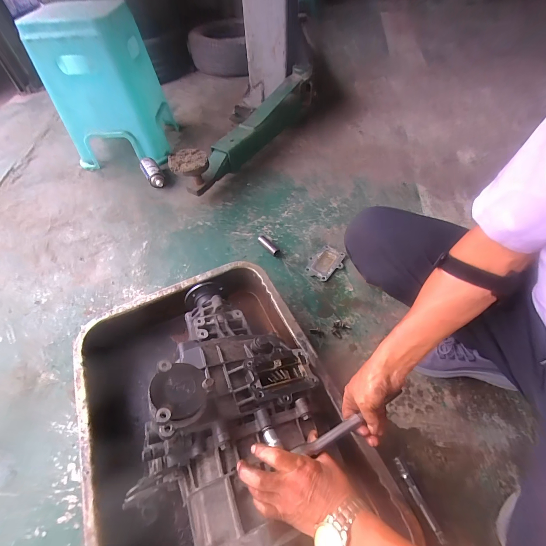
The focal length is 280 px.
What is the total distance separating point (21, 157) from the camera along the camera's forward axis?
1.134 metres

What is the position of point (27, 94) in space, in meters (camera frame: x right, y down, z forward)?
(-1.345, -0.979, 1.548)

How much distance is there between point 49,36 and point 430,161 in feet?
4.306

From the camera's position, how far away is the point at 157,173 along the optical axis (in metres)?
1.016

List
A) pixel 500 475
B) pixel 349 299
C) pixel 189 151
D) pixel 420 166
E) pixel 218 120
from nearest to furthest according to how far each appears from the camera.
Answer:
1. pixel 500 475
2. pixel 349 299
3. pixel 189 151
4. pixel 420 166
5. pixel 218 120

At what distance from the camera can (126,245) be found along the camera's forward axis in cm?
89.7

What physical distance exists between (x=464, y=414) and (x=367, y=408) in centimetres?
32.2

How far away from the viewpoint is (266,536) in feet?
1.062

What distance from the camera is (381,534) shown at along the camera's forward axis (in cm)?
29.2

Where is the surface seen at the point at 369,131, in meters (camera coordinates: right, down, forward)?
(0.435, -0.639, 1.279)

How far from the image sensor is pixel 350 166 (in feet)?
3.785

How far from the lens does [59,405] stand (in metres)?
0.607

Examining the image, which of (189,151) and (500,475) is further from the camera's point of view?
(189,151)

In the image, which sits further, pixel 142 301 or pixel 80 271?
pixel 80 271

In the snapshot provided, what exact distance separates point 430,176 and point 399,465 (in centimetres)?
96.9

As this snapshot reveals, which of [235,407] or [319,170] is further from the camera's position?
[319,170]

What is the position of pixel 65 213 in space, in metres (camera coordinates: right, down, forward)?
(-0.749, -0.215, 1.019)

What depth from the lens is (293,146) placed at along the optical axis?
120.7cm

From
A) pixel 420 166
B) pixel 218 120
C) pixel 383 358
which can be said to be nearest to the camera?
pixel 383 358

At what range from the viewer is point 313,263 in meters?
0.835

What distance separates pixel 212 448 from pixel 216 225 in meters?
0.672

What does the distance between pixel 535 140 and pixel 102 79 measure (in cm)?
107.9

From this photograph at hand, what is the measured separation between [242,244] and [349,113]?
873mm
